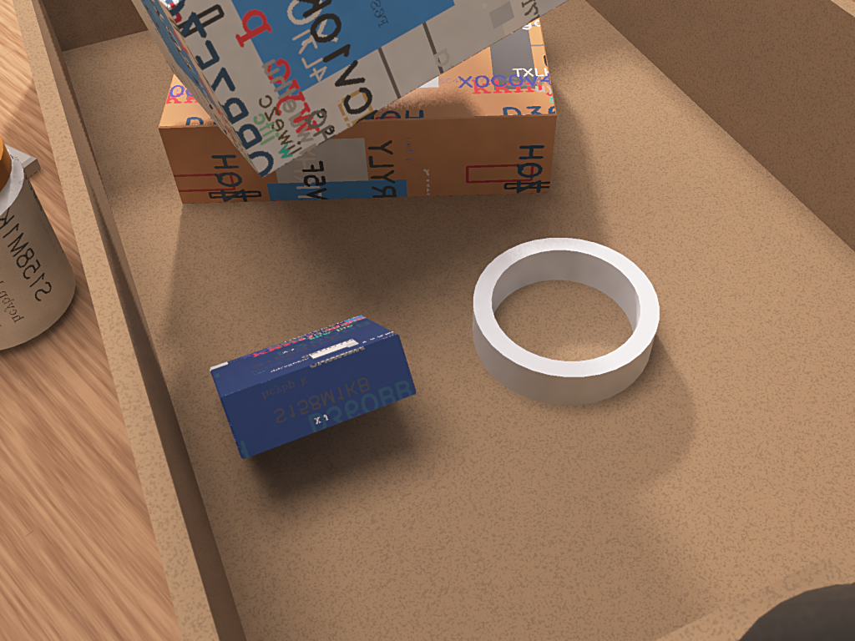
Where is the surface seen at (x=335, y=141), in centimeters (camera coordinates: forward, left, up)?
(51.3, 5.3, 10.3)

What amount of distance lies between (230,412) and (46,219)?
0.18 metres

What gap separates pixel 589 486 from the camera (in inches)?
16.34

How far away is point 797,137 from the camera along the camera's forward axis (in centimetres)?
51.9

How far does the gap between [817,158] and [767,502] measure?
0.21 meters

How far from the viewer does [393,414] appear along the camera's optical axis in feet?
1.46

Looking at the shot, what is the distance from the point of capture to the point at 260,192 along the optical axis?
542 millimetres

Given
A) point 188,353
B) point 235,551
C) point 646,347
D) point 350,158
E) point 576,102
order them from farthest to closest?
point 576,102 > point 350,158 > point 188,353 > point 646,347 > point 235,551

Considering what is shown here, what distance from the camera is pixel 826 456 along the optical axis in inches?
16.60

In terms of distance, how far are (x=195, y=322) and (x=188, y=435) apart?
0.240ft

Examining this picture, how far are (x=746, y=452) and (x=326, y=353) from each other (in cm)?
20.5

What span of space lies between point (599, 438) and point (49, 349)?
0.969ft

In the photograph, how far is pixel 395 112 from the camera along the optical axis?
0.51 m

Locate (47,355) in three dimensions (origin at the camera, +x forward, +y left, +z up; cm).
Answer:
(47.8, 20.4, -1.9)

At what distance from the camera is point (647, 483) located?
415 mm

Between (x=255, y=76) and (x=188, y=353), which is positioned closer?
(x=255, y=76)

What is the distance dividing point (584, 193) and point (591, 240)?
0.04m

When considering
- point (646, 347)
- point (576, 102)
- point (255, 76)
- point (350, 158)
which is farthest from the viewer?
point (576, 102)

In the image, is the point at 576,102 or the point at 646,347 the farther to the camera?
the point at 576,102

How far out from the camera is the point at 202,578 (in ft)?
0.89

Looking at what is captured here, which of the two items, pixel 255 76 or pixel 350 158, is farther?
pixel 350 158

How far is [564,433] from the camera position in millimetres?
434

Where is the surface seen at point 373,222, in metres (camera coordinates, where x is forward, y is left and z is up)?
(0.533, 0.032, 0.059)
